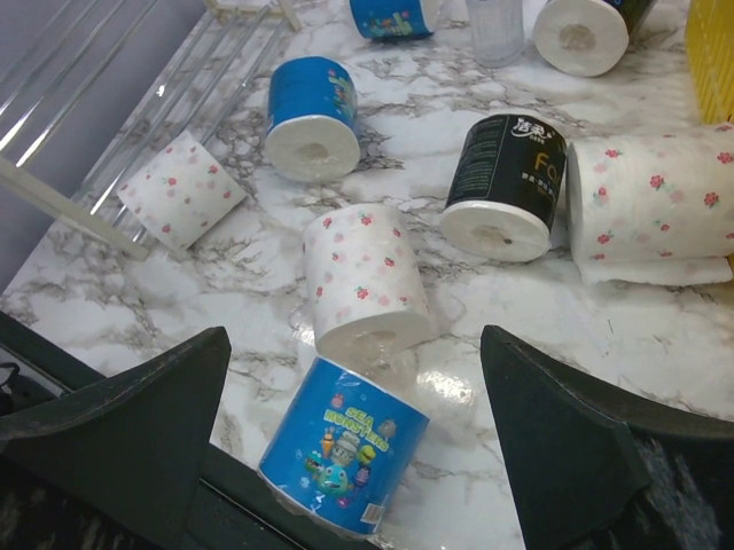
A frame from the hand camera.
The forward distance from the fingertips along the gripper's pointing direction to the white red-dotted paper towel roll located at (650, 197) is 18.2 cm.
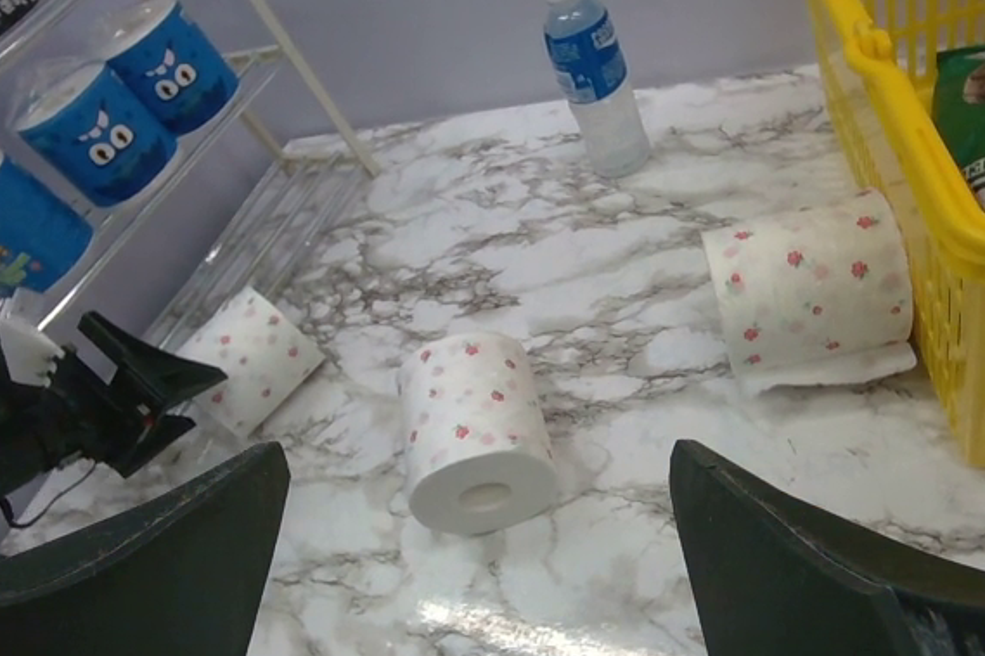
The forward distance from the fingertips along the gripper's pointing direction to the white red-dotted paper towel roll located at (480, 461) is 16.5 cm.
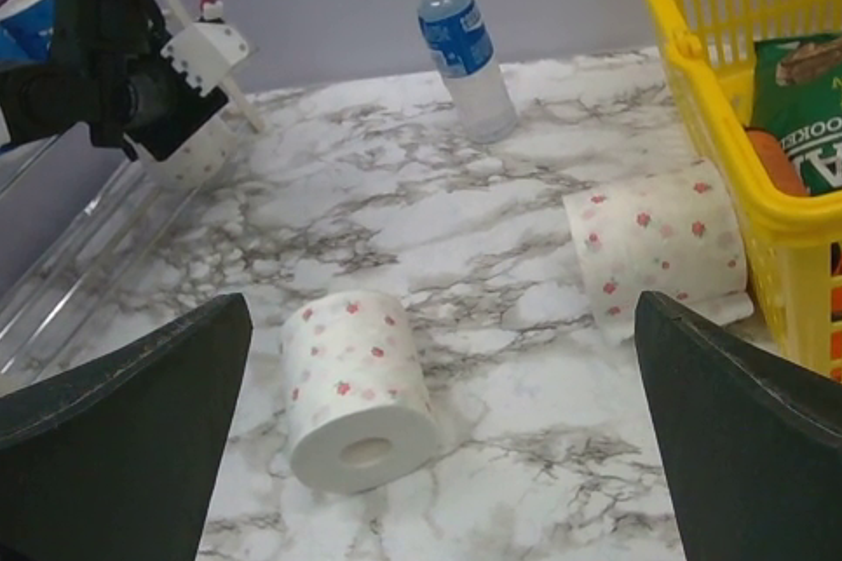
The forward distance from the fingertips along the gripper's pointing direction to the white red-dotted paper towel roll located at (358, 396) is 13.2 cm.
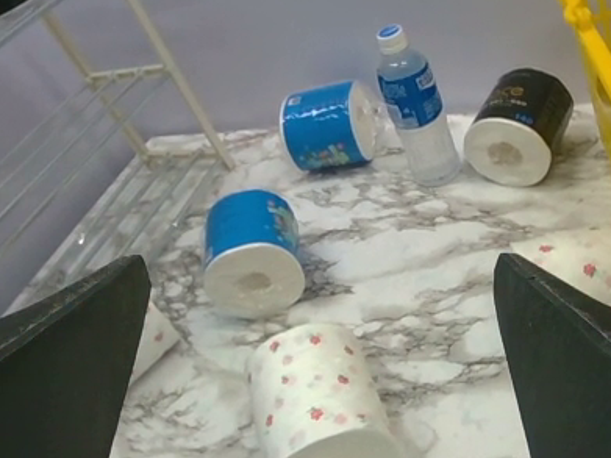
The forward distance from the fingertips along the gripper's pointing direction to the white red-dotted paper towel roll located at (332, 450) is 6.6 cm.
